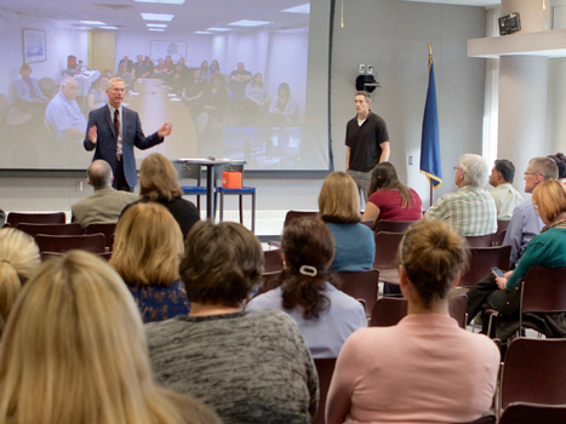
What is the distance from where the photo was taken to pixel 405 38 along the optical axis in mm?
10821

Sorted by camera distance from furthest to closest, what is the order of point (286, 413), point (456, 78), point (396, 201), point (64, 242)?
point (456, 78)
point (396, 201)
point (64, 242)
point (286, 413)

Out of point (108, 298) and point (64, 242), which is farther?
point (64, 242)

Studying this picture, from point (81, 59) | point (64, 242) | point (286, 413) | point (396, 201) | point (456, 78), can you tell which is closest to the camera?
point (286, 413)

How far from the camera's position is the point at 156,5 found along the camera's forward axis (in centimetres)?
957

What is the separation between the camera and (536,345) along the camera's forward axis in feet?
8.21

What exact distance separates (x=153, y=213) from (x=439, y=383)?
1.21 m

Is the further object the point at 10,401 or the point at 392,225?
the point at 392,225

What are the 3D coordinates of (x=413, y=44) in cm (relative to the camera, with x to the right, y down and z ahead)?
(190, -244, 1087)

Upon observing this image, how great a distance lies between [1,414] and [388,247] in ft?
12.9

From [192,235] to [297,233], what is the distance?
0.70 meters

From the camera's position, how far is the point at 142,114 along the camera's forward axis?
32.0 feet

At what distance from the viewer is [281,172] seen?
10.4 meters

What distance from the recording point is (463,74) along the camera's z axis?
11.2m

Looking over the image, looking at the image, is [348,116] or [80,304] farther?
[348,116]

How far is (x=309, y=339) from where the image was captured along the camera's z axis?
2.58 metres

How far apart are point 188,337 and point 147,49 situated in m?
8.33

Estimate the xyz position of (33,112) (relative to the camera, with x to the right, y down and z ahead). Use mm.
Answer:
(-2978, -1201, 9438)

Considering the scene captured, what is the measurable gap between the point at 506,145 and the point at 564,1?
2122 millimetres

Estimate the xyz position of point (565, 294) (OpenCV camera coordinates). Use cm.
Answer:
(144, 43, 376)

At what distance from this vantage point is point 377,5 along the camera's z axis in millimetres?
10630

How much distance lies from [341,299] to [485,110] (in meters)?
9.36

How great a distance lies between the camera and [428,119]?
10456 millimetres
